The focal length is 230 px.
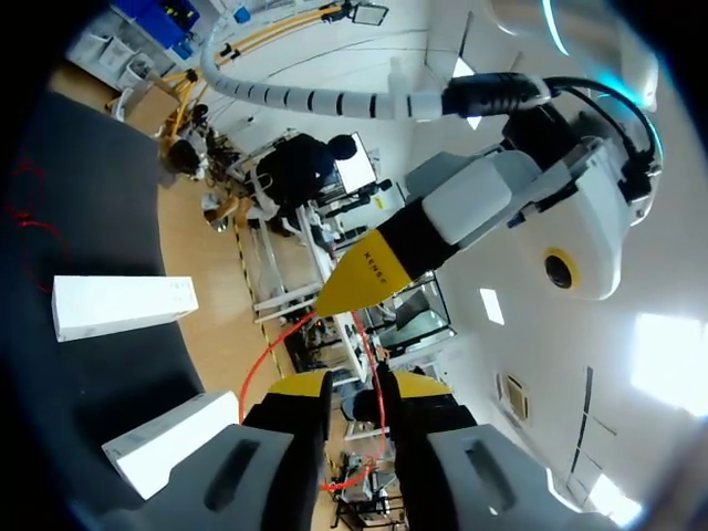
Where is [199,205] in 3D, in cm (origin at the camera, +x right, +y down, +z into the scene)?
(-134.1, -54.9, 155.9)

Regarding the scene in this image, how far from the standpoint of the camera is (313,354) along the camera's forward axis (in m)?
2.743

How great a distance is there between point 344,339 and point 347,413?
954 millimetres

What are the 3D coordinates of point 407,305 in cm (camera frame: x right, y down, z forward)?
(47.2, 34.7, 226.8)

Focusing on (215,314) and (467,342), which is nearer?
(215,314)

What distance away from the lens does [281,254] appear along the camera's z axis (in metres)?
3.056

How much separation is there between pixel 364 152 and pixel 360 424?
11.973 ft

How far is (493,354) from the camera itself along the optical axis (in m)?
3.615

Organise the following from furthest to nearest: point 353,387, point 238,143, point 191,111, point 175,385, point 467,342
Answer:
point 467,342, point 238,143, point 353,387, point 191,111, point 175,385

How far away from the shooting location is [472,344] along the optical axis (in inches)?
170.52

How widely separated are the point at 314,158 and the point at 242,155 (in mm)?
1668

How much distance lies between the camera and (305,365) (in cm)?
228.1

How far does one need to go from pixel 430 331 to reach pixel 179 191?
19.927 ft

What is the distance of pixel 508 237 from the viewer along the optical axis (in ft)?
7.561

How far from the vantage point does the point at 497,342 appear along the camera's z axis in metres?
3.398

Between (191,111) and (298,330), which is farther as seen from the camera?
(298,330)

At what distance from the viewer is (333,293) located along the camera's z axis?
10.4cm

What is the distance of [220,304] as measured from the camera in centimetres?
151.0

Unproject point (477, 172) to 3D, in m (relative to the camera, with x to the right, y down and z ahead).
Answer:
(0.042, -0.036, 0.071)

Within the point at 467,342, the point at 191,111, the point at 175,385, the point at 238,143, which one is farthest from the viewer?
the point at 467,342

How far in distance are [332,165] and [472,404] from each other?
519.1cm

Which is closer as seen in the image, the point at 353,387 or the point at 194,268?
the point at 194,268

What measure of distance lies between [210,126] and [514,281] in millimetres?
3988
